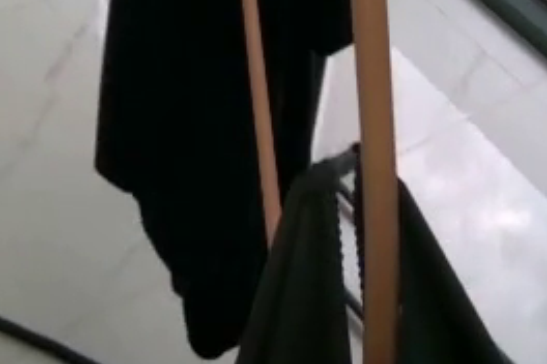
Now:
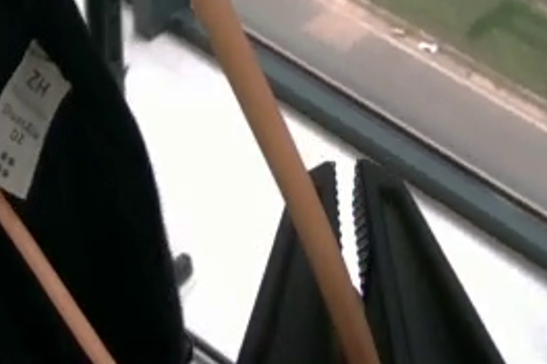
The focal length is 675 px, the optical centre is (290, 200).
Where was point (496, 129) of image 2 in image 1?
out of view
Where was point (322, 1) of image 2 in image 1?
out of view
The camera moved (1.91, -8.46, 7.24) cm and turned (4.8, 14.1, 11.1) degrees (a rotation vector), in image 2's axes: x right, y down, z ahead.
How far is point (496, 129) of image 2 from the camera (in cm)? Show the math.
In image 1: out of view, so can't triangulate
Depth ≈ 149.5 cm
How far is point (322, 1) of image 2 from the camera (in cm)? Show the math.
In image 1: out of view, so can't triangulate
Depth ≈ 160.1 cm
